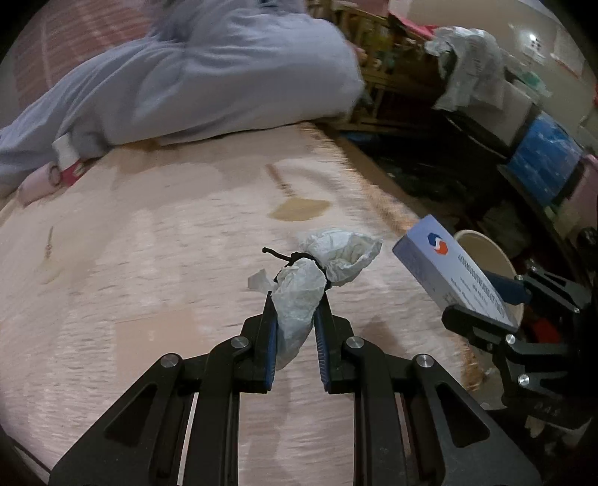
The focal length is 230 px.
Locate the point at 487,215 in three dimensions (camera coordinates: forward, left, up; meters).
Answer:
(0.814, -0.913, 0.138)

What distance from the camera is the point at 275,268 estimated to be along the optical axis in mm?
217

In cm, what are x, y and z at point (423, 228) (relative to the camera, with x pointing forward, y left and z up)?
(12.9, -8.0, 1.0)

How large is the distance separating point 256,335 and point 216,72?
0.30 metres

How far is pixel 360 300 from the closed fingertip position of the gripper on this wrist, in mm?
86

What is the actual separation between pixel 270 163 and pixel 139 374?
0.945 ft

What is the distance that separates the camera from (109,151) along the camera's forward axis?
11.36 inches

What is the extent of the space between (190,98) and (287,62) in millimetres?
136

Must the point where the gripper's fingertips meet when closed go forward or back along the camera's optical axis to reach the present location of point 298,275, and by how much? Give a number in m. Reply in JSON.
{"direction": "back", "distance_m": 0.035}

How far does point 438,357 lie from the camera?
0.17 meters

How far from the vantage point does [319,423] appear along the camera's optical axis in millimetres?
130

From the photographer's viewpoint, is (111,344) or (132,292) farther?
(132,292)

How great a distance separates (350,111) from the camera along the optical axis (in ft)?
1.16

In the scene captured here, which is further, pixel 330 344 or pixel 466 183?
pixel 466 183

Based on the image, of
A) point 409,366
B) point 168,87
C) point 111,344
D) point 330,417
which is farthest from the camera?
point 168,87

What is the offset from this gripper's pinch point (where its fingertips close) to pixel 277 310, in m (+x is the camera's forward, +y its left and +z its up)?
(-0.038, 0.008, 0.007)

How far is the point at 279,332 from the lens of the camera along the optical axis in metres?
0.09

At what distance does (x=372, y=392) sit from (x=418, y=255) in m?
0.09

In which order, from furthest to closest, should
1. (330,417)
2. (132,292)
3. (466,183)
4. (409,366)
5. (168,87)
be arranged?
(466,183), (168,87), (132,292), (330,417), (409,366)

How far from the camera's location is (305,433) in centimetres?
12.4

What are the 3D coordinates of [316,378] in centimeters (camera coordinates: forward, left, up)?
(15.2, -1.5, -10.1)

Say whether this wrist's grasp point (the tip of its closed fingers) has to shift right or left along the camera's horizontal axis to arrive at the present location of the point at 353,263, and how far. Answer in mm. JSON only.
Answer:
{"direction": "right", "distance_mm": 27}

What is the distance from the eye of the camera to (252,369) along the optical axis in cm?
6.9

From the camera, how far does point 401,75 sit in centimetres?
81.1

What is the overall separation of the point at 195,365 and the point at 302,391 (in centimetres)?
11.0

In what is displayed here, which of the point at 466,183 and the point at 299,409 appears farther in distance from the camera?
the point at 466,183

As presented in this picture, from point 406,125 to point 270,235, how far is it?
1.27 metres
